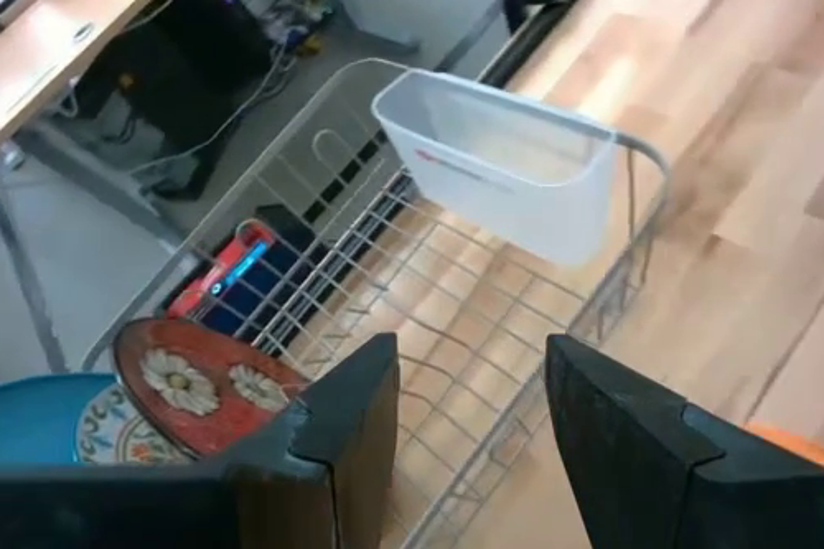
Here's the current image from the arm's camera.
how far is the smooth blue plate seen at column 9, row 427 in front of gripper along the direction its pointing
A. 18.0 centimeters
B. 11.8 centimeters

A

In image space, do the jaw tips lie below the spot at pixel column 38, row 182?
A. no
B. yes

B

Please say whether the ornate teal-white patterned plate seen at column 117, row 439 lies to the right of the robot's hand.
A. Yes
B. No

B

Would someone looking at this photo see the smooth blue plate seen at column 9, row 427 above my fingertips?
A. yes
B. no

B

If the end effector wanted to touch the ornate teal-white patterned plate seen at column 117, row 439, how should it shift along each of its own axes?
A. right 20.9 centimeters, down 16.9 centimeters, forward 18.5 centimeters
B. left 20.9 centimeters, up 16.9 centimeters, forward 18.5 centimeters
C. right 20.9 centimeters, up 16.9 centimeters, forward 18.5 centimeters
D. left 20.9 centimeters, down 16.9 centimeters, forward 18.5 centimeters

D

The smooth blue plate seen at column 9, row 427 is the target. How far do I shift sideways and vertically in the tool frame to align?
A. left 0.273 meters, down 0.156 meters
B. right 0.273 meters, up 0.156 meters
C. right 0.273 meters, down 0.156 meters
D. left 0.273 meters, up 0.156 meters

A

